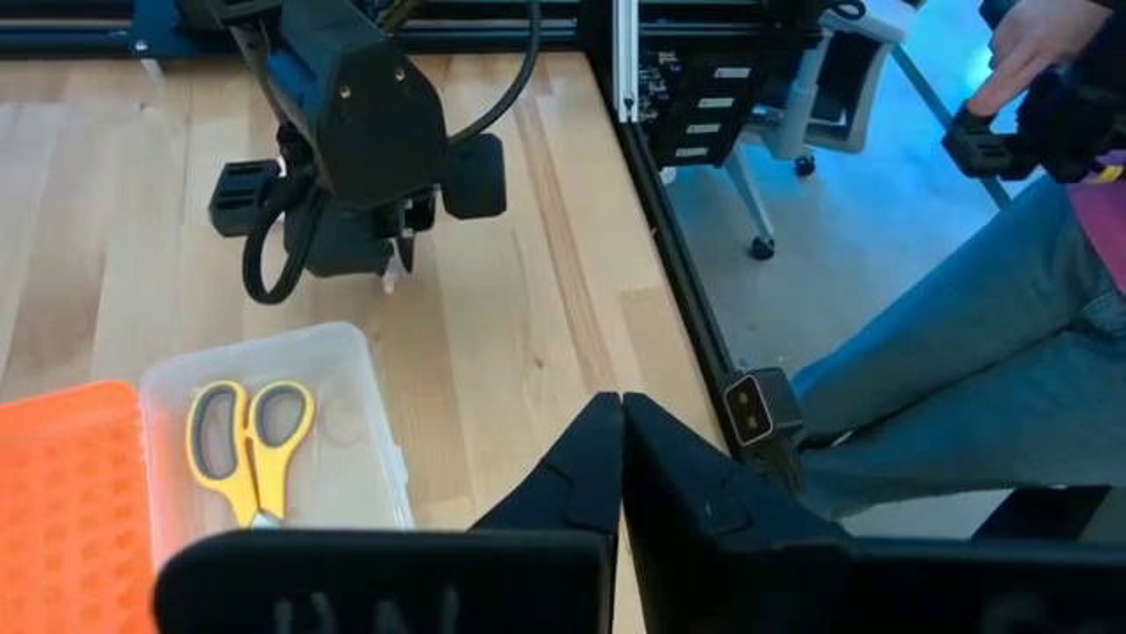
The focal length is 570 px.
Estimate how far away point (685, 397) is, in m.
0.437
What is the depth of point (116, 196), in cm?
43.8
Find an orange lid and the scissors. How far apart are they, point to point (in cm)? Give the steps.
Orange lid: at (76, 552), depth ≈ 31.9 cm
Scissors: at (248, 483), depth ≈ 34.6 cm
Offset across the image ≈ 8.9 cm
Depth offset = 34.6 - 31.9 = 2.7 cm
Distance = √(offset across the image² + depth offset²) = √(8.9² + 2.7²) = 9.3 cm
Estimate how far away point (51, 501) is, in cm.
32.8
